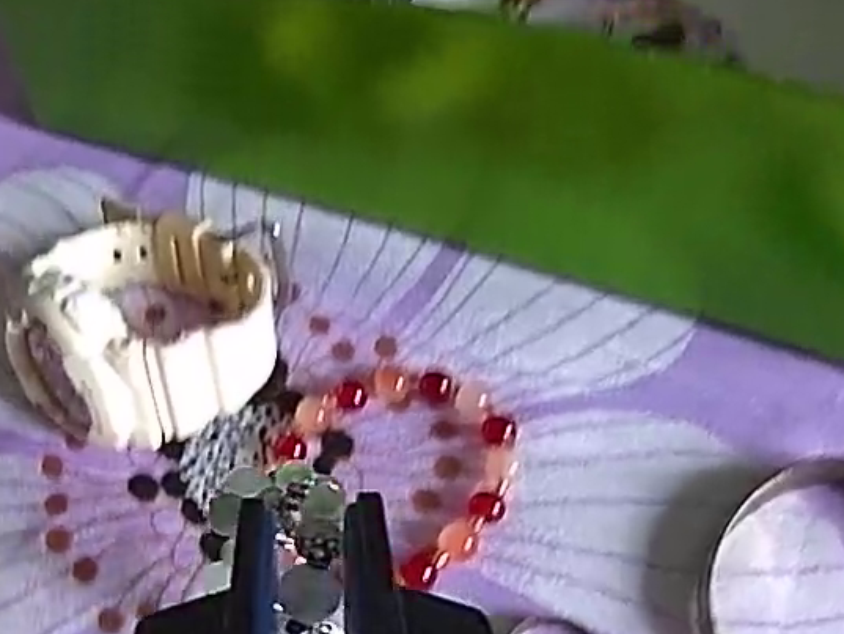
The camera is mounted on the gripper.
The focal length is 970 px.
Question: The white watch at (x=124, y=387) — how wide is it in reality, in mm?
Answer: 62

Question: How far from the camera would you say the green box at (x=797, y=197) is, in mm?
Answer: 183

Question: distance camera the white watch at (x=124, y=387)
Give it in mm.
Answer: 202

